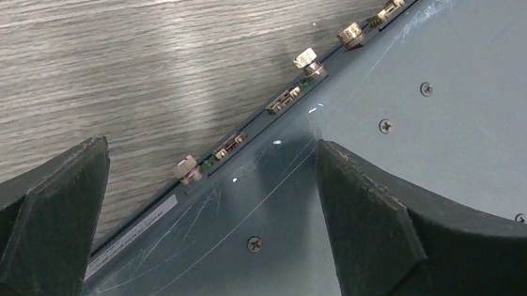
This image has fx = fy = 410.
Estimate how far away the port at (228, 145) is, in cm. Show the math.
True size: about 1.5 cm
Edges: (215, 157), (243, 132)
Size in the image = sqrt((243 - 215)^2 + (157 - 132)^2) = 38 px
Distance = focal length * true size / size in the image = 410 * 1.5 / 38 = 16.2 cm
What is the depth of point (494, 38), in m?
0.171
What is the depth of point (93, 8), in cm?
18.5
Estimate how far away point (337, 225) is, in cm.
12.4
